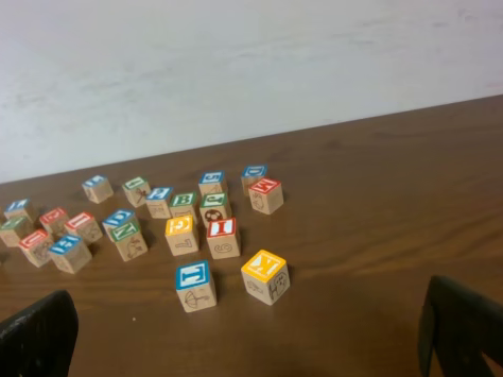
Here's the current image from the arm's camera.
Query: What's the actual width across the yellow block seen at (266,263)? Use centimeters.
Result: 2.7 centimeters
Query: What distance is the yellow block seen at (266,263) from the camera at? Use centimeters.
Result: 30.2 centimeters
